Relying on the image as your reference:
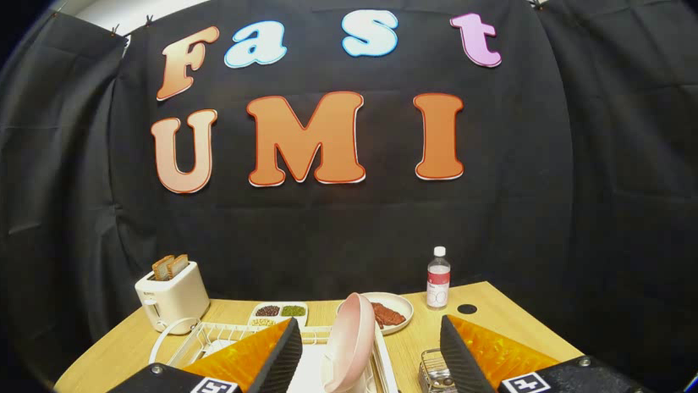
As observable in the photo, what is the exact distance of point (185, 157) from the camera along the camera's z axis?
79.2 cm

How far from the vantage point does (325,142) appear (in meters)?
0.787

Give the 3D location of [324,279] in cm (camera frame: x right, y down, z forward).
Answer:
(-7.9, 29.5, 82.1)

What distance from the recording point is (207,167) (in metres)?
0.794

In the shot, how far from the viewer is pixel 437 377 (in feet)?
1.003

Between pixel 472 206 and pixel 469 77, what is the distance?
486mm

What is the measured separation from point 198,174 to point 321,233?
1.488 feet

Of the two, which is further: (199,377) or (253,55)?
(253,55)

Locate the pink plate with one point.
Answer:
(349, 353)

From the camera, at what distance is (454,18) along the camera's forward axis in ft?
2.438

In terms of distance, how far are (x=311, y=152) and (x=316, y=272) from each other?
0.412 meters

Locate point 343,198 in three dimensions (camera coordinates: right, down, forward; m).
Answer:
(-0.015, 0.007, 0.801)

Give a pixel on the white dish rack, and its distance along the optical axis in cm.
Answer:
(359, 391), 35.4 cm

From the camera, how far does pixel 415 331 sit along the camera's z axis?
1.801 ft

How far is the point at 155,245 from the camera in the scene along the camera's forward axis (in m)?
0.826

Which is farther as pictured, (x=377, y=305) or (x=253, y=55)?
(x=253, y=55)

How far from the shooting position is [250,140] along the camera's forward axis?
78.7 cm

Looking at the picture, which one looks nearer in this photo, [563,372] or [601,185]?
[563,372]

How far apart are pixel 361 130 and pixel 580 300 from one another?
1019 millimetres

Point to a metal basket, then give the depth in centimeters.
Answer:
[437, 381], 29.5 centimeters
